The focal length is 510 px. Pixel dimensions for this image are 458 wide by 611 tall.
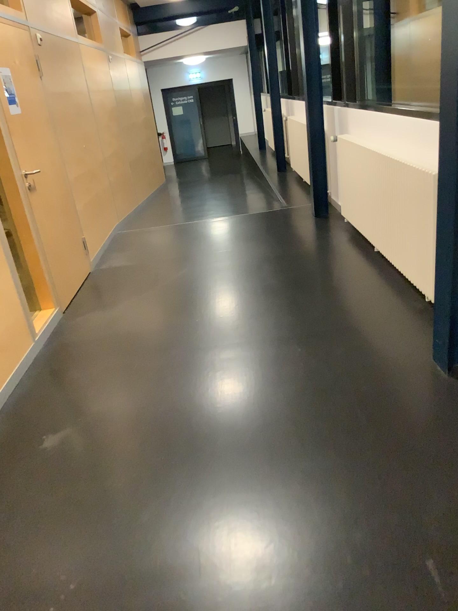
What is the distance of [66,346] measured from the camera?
3.28 m

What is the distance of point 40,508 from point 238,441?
0.83 metres

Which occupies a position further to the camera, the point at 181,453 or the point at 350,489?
the point at 181,453

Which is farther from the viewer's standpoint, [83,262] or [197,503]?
[83,262]

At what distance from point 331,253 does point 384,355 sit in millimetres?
1713

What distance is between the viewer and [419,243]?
9.34 feet

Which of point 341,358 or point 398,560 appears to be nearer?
point 398,560

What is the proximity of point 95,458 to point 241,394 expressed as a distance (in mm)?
747

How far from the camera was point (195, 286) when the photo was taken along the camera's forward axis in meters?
3.97

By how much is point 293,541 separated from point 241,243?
342 cm

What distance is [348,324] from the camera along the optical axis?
3020mm

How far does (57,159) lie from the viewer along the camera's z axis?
4.20 metres

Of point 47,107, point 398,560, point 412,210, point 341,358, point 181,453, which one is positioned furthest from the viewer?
point 47,107

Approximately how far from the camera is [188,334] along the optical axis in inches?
126

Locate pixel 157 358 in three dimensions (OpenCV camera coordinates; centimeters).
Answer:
(-41, 35, 297)

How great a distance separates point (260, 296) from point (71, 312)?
142 cm

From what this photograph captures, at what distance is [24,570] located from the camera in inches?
67.2

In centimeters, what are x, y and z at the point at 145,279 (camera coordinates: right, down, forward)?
(-70, -17, 431)

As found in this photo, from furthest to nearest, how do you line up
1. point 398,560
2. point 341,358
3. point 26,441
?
point 341,358
point 26,441
point 398,560

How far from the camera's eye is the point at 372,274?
3.70 meters

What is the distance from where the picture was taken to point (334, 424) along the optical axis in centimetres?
219

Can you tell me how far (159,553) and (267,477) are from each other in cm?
49

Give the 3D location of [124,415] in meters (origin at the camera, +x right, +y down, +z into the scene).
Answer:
(-0.51, 0.57, 2.48)
